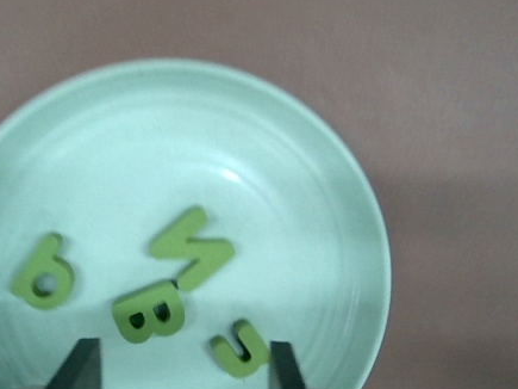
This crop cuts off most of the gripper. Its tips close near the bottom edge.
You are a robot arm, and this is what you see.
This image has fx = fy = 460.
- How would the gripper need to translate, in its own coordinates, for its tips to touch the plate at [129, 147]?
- left by 1.1 inches, then up by 3.2 inches, then forward by 1.9 inches
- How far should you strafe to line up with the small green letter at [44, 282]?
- left by 2.6 inches
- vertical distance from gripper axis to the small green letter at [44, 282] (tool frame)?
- up by 0.9 inches
